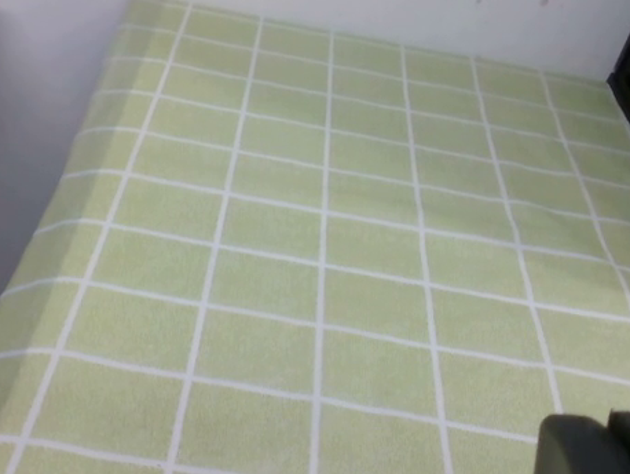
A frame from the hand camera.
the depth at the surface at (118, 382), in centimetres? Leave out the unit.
30.6
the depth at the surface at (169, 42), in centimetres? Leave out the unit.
53.3
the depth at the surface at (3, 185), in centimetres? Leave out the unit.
66.1
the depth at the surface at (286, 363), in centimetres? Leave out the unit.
33.3
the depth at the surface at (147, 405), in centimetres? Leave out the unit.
30.0
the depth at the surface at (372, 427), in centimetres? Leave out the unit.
31.6
